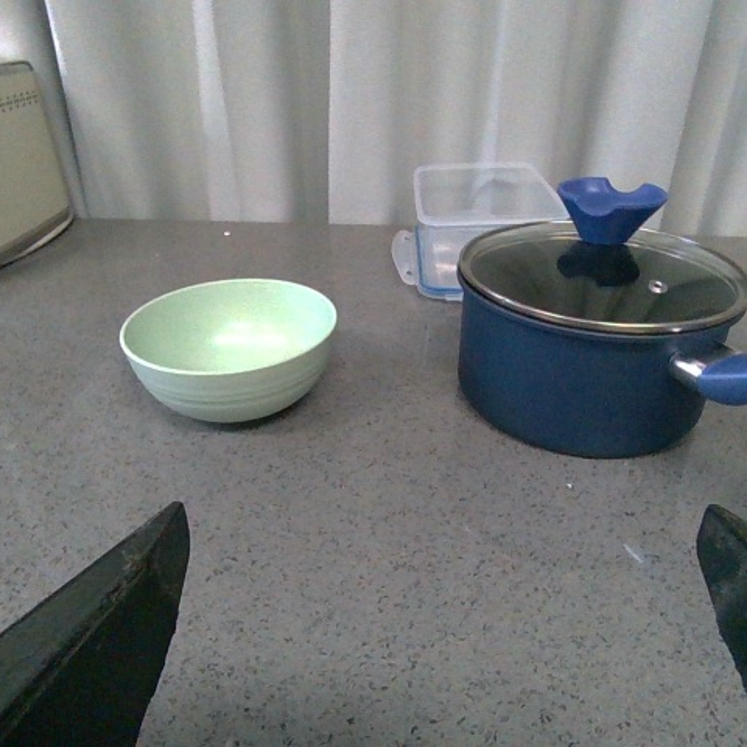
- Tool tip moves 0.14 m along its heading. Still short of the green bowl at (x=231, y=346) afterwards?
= Yes
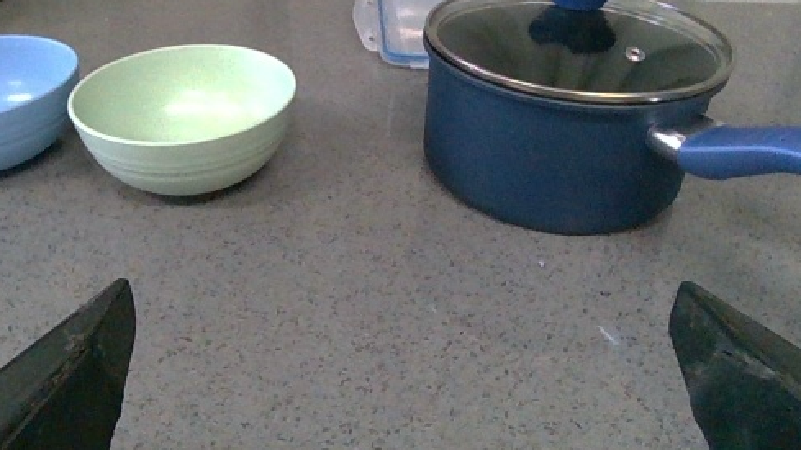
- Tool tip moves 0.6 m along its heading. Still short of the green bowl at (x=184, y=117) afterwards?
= No
